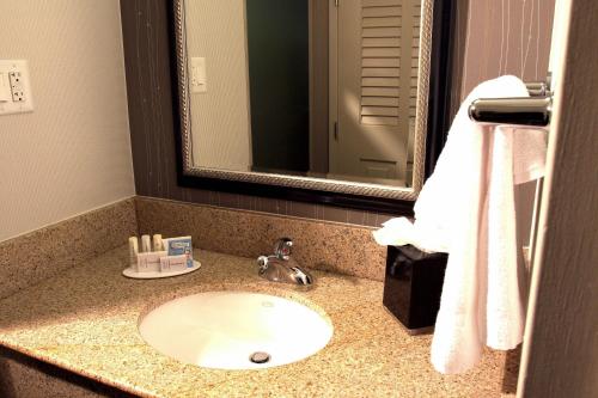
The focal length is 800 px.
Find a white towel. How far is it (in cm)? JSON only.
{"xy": [475, 230], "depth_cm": 101.4}
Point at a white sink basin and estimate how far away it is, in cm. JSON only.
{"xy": [235, 330], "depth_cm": 167.4}
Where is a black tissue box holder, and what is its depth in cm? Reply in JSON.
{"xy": [414, 286], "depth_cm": 142.0}
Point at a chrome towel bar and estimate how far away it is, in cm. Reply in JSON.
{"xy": [516, 108], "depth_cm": 83.8}
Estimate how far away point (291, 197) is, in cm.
171.8
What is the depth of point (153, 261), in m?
1.714
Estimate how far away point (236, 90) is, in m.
1.758
